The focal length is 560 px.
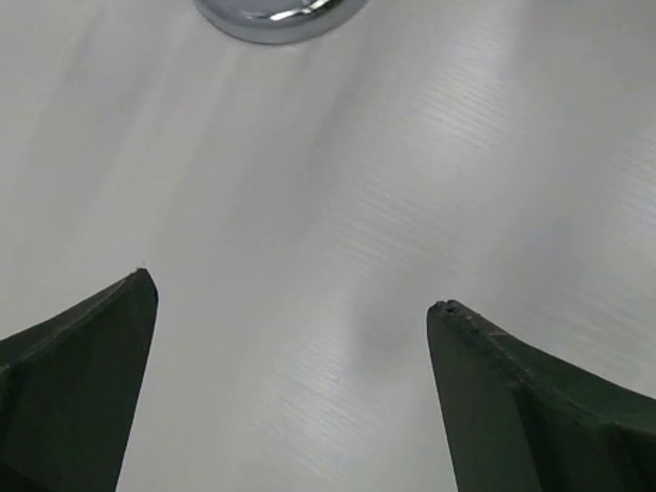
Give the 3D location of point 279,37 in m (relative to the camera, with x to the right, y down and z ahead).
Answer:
(-0.032, -0.137, 0.361)

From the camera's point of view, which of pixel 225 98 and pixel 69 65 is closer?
pixel 225 98

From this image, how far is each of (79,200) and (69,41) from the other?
12.2cm

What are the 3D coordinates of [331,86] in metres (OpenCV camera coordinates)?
(0.002, -0.102, 0.356)

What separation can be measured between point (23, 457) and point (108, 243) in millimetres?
308

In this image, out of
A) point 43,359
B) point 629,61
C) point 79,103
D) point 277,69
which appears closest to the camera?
point 43,359

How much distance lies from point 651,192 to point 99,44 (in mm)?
375

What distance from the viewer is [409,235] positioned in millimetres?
334

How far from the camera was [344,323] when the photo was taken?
1.099 feet

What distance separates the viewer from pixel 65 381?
3.90 inches

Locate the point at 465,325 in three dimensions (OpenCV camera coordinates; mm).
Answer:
(30, 18, 123)

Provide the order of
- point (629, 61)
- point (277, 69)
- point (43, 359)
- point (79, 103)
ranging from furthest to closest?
point (79, 103)
point (277, 69)
point (629, 61)
point (43, 359)

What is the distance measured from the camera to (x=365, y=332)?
0.332 metres

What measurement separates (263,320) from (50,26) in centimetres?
27.8

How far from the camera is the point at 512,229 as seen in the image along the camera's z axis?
0.323 metres

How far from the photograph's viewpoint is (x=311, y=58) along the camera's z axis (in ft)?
1.185

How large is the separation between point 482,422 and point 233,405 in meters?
0.261

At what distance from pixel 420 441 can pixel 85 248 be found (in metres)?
0.254

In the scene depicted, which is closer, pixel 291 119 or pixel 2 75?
pixel 291 119

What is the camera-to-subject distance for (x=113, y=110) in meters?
0.386

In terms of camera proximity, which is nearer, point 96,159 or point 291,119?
point 291,119

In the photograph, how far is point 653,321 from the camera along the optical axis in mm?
303

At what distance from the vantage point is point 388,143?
344 mm
